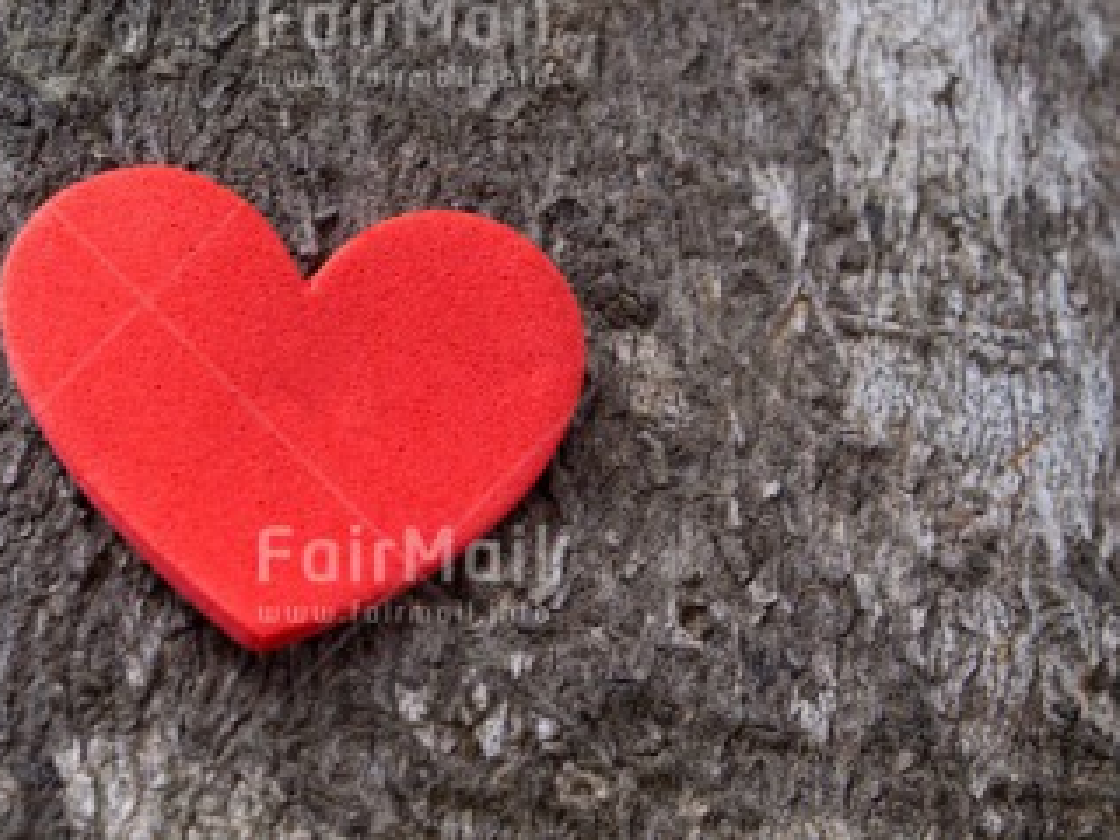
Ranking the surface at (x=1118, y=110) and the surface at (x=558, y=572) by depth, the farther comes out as the surface at (x=1118, y=110).
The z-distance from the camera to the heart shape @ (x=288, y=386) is 8.9 inches.
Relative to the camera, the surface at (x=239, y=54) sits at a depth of 9.4 inches.
